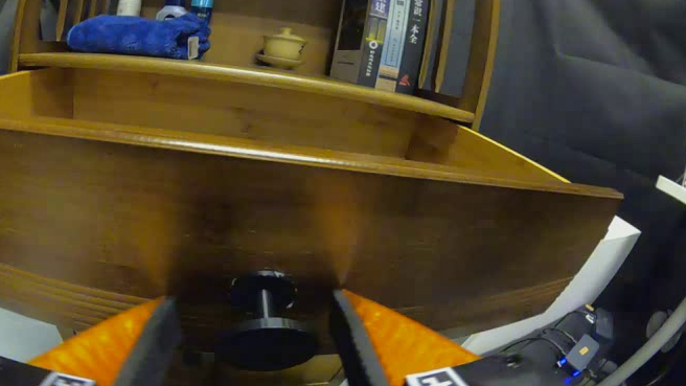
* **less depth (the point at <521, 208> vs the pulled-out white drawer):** pulled-out white drawer not visible
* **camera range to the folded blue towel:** 33.9 centimeters
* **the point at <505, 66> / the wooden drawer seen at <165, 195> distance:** 143.2 centimeters
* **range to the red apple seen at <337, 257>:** no red apple visible
